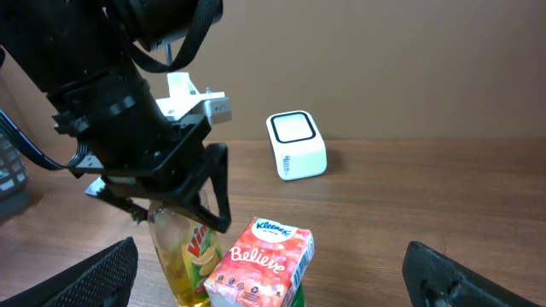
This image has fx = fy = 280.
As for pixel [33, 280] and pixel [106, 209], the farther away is pixel [106, 209].
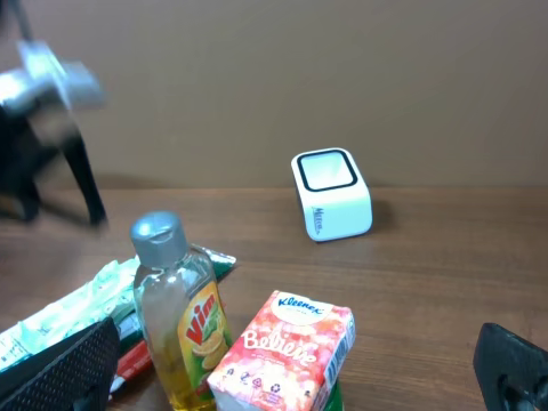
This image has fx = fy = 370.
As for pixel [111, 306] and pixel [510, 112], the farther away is pixel [510, 112].
